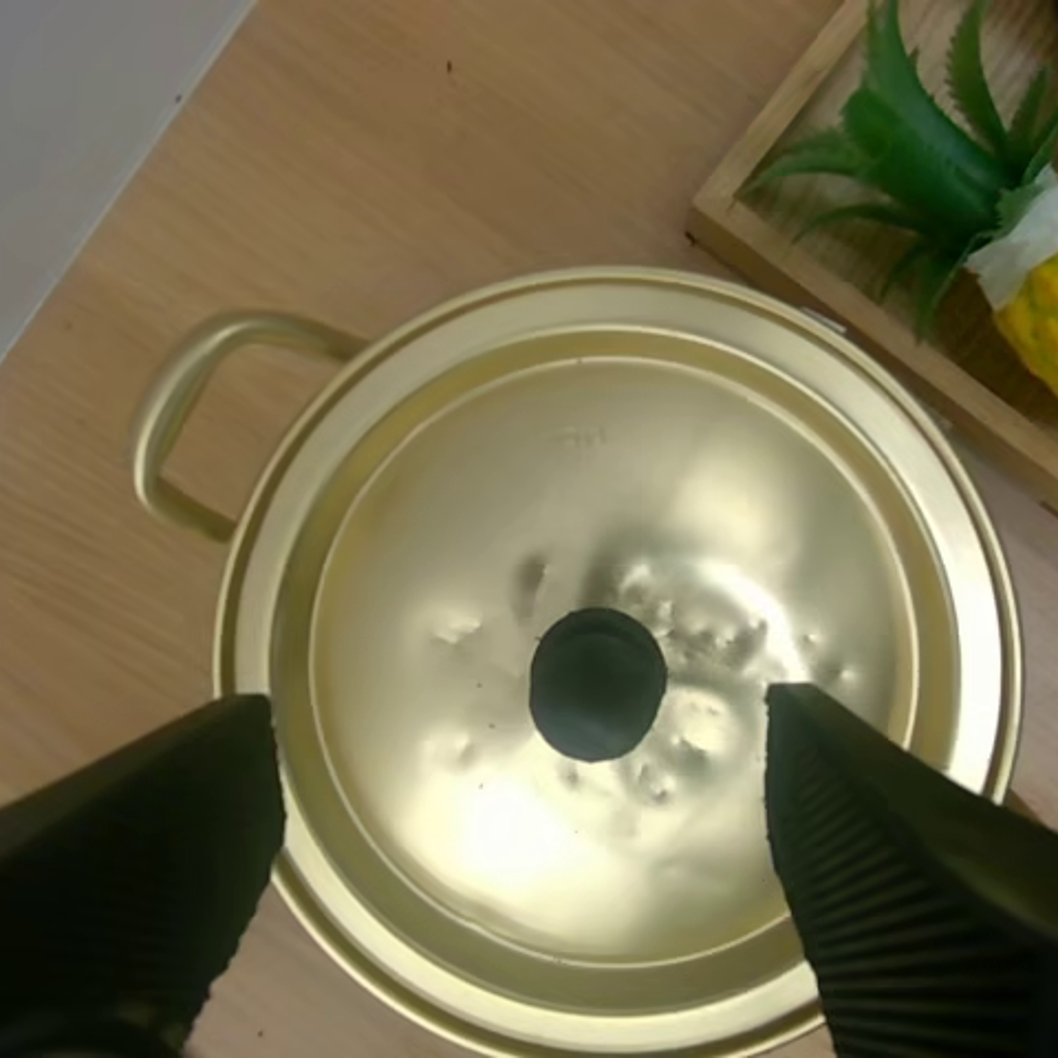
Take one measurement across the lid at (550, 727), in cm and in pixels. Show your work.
True size ≈ 16.9 cm
Endpoints: (350, 974), (858, 350)
Size in pixels = √((858 - 350)² + (974 - 350)²) = 805 px
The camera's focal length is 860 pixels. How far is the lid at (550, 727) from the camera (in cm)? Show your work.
Depth = focal length · true size / size in pixels = 860 · 16.9 / 805 = 18.1 cm
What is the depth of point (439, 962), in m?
0.184
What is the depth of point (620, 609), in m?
0.181
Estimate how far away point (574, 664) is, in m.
0.154
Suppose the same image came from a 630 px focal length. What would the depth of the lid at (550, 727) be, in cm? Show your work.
Depth = focal length · true size / size in pixels = 630 · 16.9 / 805 = 13.2 cm
